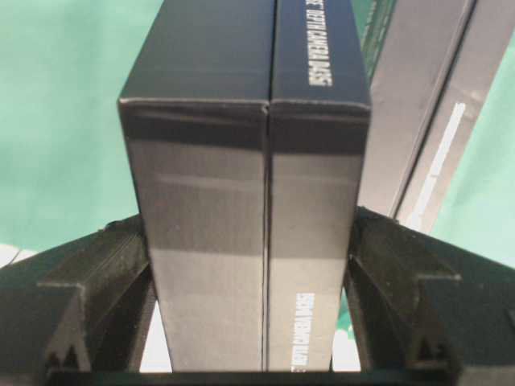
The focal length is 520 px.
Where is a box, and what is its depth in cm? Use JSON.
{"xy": [202, 97], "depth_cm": 9.3}
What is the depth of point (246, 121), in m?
0.095
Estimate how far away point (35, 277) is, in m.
0.096
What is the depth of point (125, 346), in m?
0.123
